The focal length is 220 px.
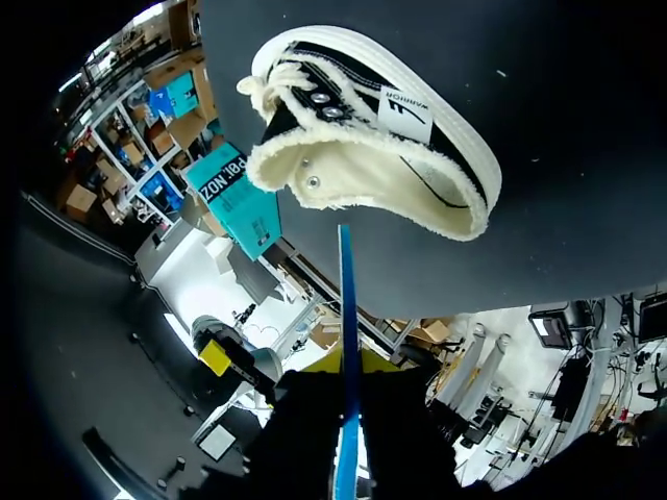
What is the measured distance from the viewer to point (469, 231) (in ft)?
0.470

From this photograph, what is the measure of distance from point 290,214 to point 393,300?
340mm

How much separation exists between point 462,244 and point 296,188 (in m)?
0.182

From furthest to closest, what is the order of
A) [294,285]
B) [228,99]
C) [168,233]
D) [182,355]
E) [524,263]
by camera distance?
[168,233]
[182,355]
[294,285]
[228,99]
[524,263]

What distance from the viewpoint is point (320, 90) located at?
10.3cm

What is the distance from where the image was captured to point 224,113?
35.0cm

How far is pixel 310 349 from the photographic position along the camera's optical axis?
2910 mm

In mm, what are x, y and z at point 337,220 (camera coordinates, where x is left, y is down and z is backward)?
(20, -84, -396)

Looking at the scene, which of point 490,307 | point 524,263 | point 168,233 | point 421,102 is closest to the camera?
point 421,102

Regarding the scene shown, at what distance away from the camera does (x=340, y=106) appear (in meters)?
0.100

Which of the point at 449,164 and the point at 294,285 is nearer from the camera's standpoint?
the point at 449,164

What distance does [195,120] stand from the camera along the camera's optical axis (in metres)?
0.986

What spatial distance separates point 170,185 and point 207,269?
1440 mm

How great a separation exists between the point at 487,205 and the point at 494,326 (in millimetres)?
1827

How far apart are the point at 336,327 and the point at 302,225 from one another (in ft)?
3.821

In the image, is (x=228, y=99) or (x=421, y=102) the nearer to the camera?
(x=421, y=102)

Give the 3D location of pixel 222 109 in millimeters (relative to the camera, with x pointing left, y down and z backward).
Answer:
(286, -356, -341)

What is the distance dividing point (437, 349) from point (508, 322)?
3.540 feet

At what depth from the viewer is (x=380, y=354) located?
1.499m

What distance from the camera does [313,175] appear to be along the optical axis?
0.164 meters

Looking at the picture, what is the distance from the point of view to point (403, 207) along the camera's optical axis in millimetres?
170

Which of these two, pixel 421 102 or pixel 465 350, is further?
pixel 465 350

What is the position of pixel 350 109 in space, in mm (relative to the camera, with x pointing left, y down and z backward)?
(-1, -87, -100)
